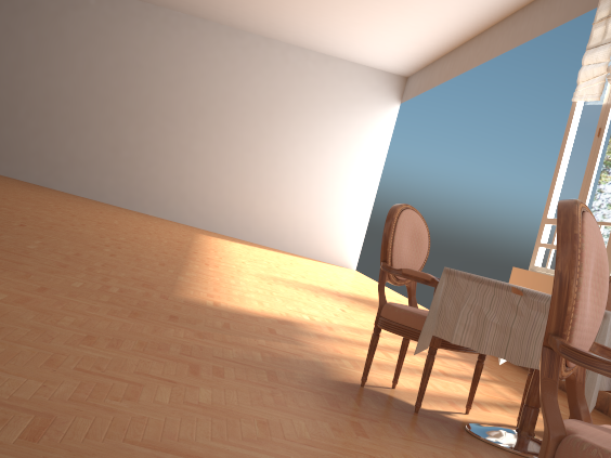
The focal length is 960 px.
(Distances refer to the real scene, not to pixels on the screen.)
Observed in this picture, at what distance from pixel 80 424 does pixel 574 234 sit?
146cm

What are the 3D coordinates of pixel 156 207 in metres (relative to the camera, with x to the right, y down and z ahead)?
(-2.91, -0.43, 18.77)

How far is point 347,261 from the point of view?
1917 centimetres

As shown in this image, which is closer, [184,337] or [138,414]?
[138,414]

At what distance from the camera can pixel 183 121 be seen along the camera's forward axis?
739 inches

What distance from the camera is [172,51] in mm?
18703

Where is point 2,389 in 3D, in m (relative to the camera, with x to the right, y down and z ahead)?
(-0.89, 0.47, 2.85)

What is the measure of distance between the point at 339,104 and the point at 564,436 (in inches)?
678

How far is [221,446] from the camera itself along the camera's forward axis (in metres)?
2.89

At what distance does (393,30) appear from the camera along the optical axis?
15.2m

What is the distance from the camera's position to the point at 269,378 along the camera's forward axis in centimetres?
427

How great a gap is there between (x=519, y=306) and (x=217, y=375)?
1284mm

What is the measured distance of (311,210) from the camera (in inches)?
750

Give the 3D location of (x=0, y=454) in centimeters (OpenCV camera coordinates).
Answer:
(-71, 53, 227)

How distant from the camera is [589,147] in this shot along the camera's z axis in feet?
27.1

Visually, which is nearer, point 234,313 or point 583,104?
point 234,313

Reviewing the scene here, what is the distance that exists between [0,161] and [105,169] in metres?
2.01

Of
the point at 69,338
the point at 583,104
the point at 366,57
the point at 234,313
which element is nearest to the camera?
the point at 69,338

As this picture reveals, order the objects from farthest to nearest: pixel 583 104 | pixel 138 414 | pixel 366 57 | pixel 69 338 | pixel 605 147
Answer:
pixel 366 57 > pixel 583 104 > pixel 605 147 > pixel 69 338 > pixel 138 414

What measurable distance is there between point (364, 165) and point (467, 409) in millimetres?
14517

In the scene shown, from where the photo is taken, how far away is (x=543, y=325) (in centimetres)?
393

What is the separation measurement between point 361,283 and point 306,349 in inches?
366

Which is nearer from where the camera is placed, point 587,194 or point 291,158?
point 587,194
